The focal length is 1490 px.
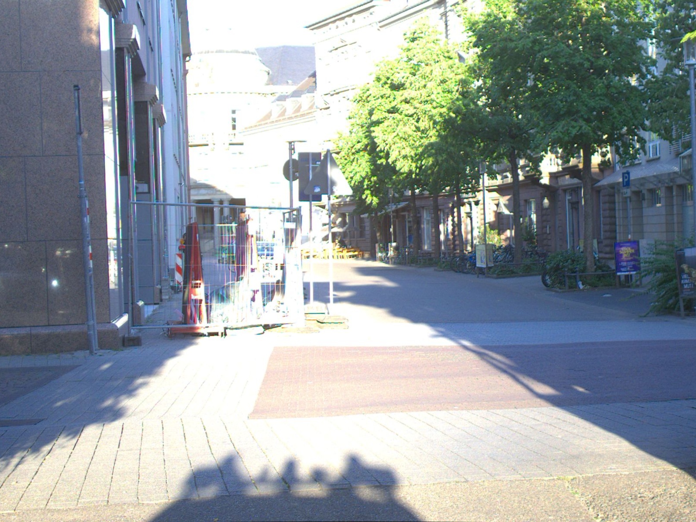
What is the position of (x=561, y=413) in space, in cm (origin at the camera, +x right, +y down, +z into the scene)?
(172, 122, 1199)

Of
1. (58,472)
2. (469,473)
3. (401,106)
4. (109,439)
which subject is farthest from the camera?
(401,106)

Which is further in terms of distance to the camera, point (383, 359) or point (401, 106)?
point (401, 106)

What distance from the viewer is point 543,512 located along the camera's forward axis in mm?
7571

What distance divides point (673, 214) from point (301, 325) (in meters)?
32.9

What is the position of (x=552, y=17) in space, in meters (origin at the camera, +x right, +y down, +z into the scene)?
(5.88, -6.96, 42.81)

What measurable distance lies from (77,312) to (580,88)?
25350 mm

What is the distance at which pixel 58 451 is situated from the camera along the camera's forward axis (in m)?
10.8

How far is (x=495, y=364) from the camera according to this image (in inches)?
683

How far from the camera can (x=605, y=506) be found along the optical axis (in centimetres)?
771

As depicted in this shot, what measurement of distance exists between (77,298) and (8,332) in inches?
40.7

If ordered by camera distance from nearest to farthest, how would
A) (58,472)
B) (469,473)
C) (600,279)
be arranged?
1. (469,473)
2. (58,472)
3. (600,279)

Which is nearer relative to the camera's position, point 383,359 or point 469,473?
point 469,473

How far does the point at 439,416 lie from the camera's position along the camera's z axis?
1219cm

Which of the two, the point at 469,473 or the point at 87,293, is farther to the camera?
the point at 87,293

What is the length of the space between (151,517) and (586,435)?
3808 millimetres

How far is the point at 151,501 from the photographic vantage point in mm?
8331

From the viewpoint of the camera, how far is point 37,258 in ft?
67.1

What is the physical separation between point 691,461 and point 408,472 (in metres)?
1.69

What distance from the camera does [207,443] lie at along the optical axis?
11.1 m

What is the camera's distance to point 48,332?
801 inches

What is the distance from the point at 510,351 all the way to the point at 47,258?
6.47m

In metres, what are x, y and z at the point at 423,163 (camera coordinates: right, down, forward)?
(3.50, -4.47, 68.83)
